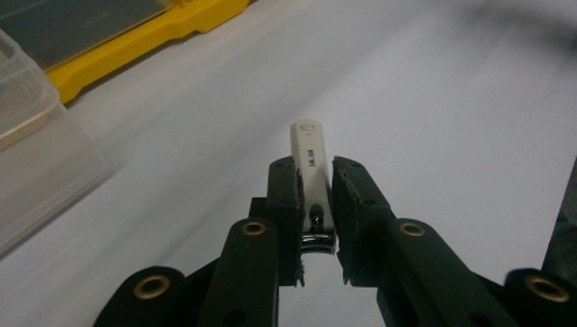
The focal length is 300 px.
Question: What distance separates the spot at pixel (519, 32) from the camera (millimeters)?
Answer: around 331 mm

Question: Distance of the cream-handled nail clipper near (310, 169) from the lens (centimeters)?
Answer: around 11.0 cm

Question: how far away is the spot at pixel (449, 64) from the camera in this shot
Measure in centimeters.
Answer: around 28.8 cm

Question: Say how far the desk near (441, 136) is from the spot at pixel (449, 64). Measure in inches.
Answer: around 3.7 in

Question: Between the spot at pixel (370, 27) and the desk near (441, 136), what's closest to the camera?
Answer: the desk near (441, 136)

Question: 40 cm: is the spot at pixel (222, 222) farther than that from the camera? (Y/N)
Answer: N

